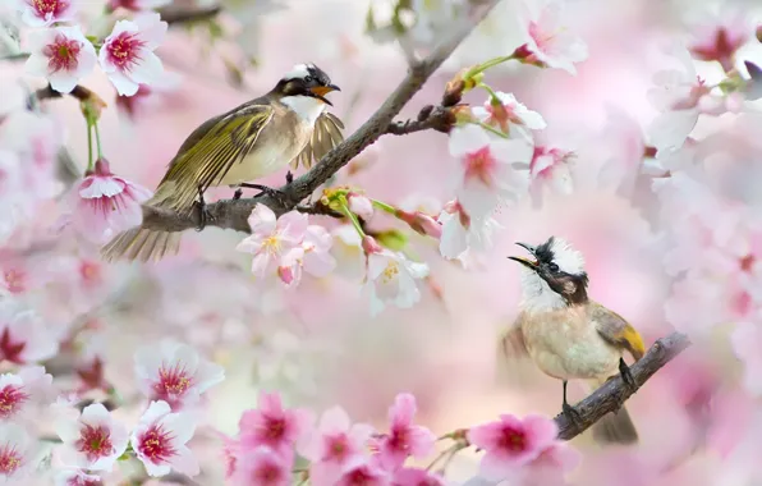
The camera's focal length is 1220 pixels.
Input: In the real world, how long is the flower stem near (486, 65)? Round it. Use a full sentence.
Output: In the real world, the longest dimension of the flower stem near (486, 65) is about 0.03 m.
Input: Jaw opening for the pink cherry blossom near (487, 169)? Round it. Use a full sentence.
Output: Side to side, the width of the pink cherry blossom near (487, 169) is about 0.04 m.
